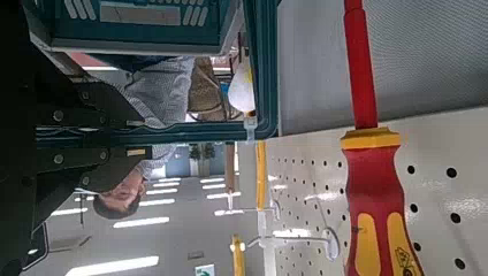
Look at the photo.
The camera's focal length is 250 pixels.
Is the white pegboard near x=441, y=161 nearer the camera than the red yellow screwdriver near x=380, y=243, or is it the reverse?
The red yellow screwdriver is the nearer one.
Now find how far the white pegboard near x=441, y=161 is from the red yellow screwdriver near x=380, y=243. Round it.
4 inches
